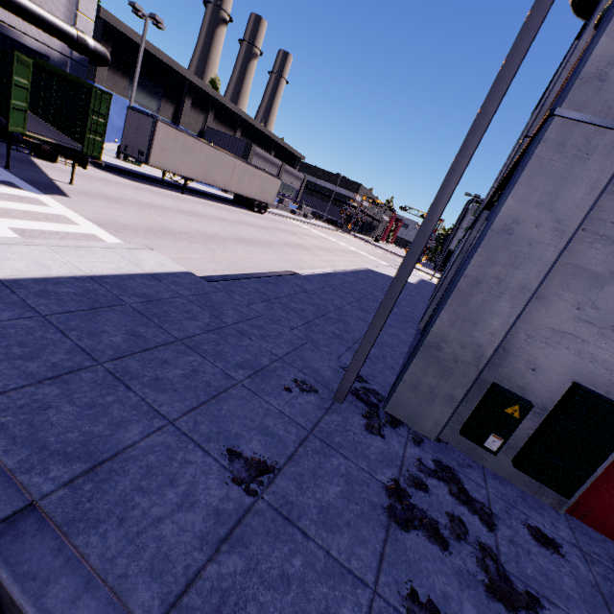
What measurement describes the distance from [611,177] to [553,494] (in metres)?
4.57

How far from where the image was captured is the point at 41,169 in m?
12.7

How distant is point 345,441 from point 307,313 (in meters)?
4.62

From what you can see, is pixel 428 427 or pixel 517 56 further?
pixel 428 427

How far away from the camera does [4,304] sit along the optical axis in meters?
4.07

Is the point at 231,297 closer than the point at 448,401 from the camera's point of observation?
No

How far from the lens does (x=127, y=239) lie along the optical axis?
905 centimetres

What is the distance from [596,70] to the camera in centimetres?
372

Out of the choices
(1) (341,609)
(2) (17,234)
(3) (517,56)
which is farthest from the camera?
(2) (17,234)

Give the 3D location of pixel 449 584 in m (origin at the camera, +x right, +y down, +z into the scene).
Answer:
(1.37, 2.67, 2.95)

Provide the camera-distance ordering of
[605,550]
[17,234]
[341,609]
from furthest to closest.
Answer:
[17,234]
[605,550]
[341,609]

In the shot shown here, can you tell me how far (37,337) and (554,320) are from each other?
688cm

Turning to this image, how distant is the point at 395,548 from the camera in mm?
3078

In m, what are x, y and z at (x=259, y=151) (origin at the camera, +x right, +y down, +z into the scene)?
(-6.21, -20.39, 40.16)

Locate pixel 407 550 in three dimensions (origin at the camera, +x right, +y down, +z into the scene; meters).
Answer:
(1.01, 2.46, 3.11)

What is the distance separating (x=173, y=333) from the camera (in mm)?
5016

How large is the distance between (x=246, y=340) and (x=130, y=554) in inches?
147

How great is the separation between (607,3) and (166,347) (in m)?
15.4

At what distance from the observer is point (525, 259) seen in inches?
168

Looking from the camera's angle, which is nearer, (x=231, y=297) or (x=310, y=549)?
(x=310, y=549)

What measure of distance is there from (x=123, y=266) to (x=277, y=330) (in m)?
3.60

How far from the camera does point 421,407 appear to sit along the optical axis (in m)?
5.12

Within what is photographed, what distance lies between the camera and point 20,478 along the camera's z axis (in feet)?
7.79
